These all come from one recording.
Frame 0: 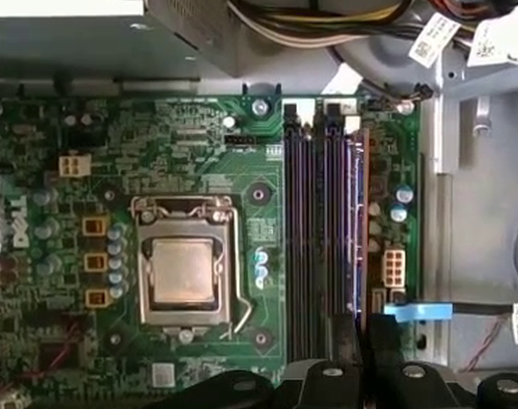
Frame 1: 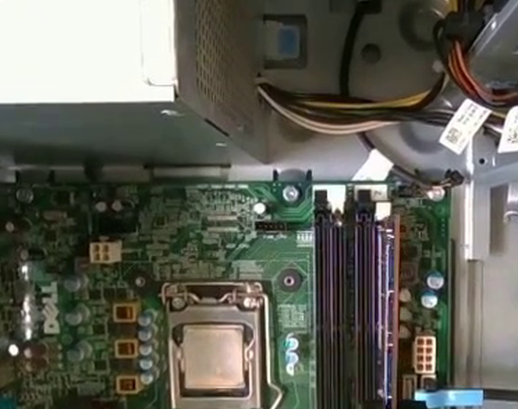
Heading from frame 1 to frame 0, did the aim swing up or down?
down
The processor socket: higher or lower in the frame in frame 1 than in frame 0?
lower
